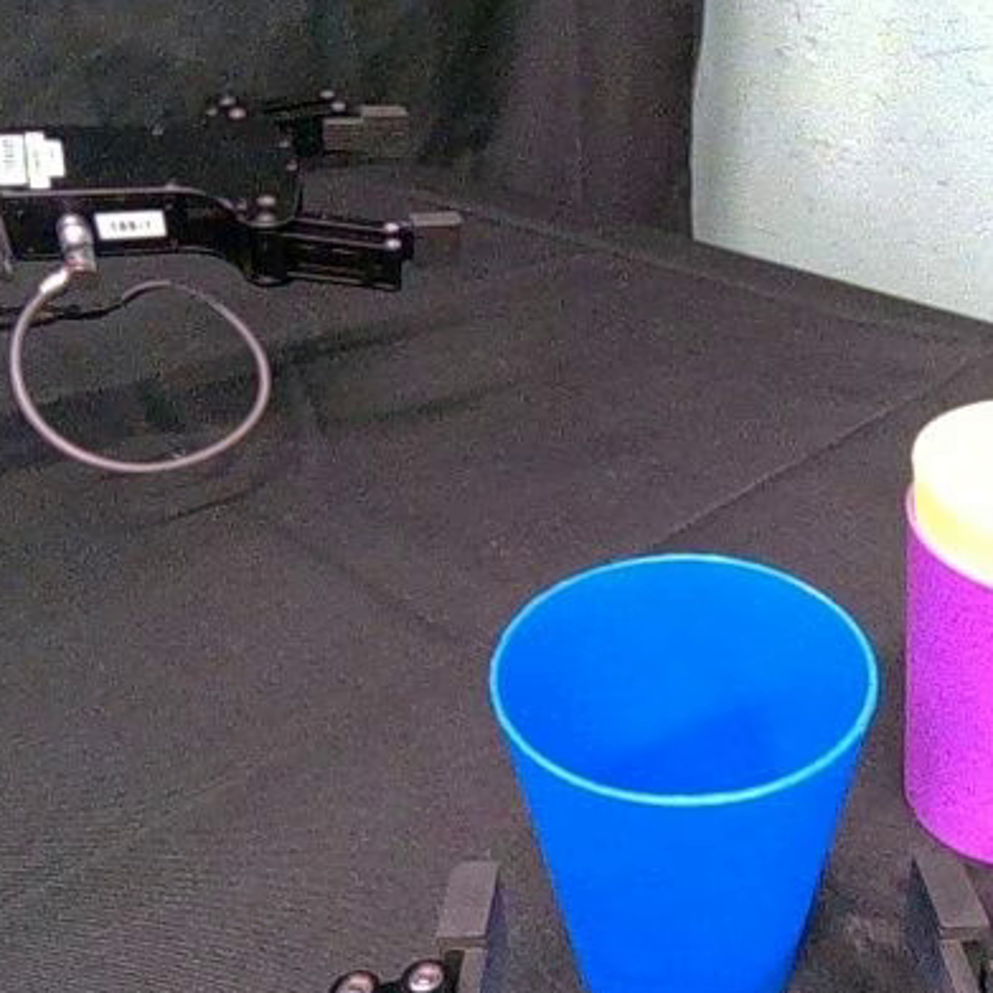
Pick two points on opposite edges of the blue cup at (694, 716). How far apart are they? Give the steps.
Real size ≈ 8.8 cm
Opposite edges: (643, 558), (783, 988)
Size in the image = √((783 - 643)² + (988 - 558)²) = 452 px
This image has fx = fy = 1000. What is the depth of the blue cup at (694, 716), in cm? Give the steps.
Depth = focal length · real size / size in the image = 1000 · 8.8 / 452 = 19.5 cm
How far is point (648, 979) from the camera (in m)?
0.18
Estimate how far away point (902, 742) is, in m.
0.26
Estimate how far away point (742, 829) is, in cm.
14.5
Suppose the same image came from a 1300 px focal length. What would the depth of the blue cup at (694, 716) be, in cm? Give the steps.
Depth = focal length · real size / size in the image = 1300 · 8.8 / 452 = 25.3 cm
